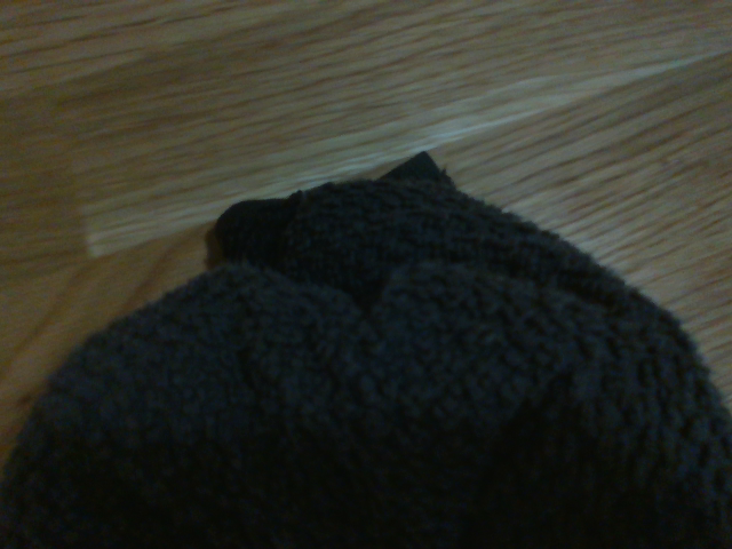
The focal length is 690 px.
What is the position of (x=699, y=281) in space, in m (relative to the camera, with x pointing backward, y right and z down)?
(-0.186, 0.088, 0.004)

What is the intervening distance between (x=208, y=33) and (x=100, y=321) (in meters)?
0.08

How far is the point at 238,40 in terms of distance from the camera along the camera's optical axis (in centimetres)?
18.7

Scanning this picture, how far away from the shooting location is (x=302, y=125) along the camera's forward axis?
18.5cm

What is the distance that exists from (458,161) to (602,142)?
4.0 cm

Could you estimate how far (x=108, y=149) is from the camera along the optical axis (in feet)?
0.59

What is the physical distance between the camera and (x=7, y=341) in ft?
0.56

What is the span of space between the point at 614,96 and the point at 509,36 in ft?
0.11

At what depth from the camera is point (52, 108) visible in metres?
0.18

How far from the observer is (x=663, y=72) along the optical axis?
0.20 m

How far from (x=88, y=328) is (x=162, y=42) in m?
0.08

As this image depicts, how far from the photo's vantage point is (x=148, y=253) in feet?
0.57

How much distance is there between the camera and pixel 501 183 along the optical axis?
0.610ft

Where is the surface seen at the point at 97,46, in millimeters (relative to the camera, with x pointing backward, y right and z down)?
(-184, -71, -58)

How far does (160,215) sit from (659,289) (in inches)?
5.16

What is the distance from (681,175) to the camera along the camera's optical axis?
0.625ft

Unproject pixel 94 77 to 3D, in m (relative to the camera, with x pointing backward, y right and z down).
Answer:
(-0.182, -0.071, -0.050)
